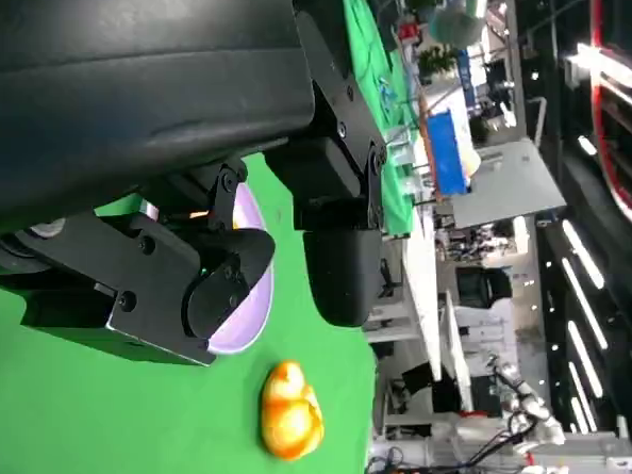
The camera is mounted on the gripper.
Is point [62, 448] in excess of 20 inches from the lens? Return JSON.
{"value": false}
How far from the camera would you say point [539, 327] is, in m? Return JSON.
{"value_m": 4.979}
